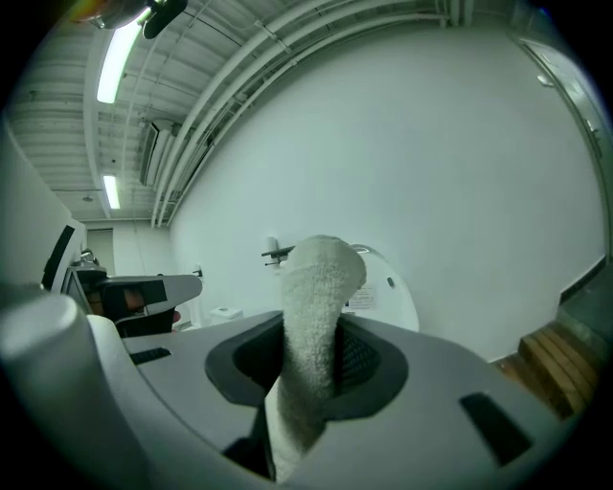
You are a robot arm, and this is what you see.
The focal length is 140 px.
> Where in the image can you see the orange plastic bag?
I can't spot any orange plastic bag.
> Depth of the surface at (282, 187) from the viewer? Use a full sentence.
The surface at (282, 187) lies at roughly 988 mm from the camera.
> Find the cloth and give the pixel.
(320, 297)
